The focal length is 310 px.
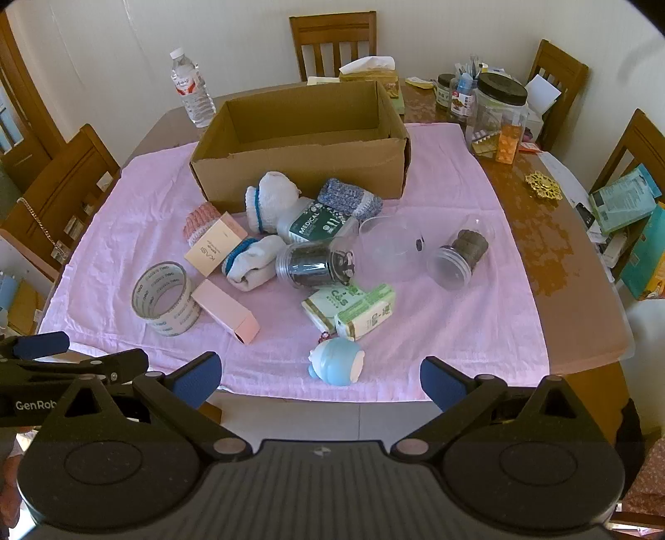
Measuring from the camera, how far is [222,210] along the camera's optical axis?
45.3 centimetres

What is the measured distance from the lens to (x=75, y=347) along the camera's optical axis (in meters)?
0.351

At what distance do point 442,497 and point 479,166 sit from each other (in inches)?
21.66

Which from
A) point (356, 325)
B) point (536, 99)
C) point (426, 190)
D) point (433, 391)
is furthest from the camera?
point (536, 99)

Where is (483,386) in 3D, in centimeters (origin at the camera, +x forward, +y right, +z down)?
(8.1, 4.9, 3.0)

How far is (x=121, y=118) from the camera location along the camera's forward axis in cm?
142.5

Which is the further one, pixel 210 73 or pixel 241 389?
pixel 210 73

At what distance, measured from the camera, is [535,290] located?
328 mm

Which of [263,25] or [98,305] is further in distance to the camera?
[263,25]

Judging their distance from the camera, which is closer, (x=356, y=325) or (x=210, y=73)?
(x=356, y=325)

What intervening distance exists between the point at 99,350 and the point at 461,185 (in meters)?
0.596

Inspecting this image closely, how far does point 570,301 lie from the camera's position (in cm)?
31.2

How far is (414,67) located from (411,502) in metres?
1.647

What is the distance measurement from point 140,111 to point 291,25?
40.71 inches

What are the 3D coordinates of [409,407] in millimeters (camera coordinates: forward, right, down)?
(834, 256, 358)

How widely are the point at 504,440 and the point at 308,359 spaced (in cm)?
27.7

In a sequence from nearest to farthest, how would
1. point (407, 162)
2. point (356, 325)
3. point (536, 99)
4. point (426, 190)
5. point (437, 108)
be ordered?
point (356, 325)
point (407, 162)
point (426, 190)
point (437, 108)
point (536, 99)

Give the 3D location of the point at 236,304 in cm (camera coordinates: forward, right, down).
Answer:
(32.5, -9.2, 2.0)

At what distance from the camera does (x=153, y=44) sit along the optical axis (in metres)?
1.060

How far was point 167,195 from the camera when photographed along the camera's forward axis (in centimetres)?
50.9

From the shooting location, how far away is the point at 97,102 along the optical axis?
1.295 metres

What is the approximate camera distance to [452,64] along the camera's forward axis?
1.130m

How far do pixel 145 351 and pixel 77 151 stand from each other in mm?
659
